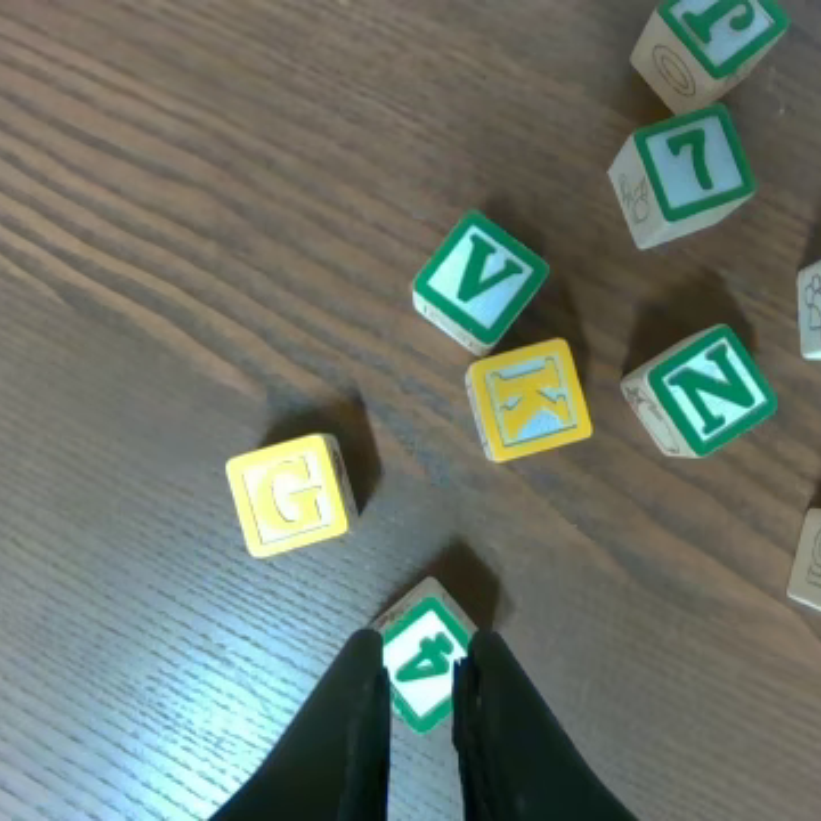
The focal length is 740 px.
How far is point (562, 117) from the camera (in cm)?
25.0
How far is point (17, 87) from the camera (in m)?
0.254
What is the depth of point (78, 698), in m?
0.243
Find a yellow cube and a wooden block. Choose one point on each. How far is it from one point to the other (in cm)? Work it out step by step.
Yellow cube: at (532, 418), depth ≈ 21.4 cm
Wooden block: at (288, 477), depth ≈ 21.5 cm
Offset across the image ≈ 7.3 cm
Depth offset = 21.5 − 21.4 = 0.1 cm
Distance = √(offset across the image² + depth offset²) = √(7.3² + 0.1²) = 7.3 cm
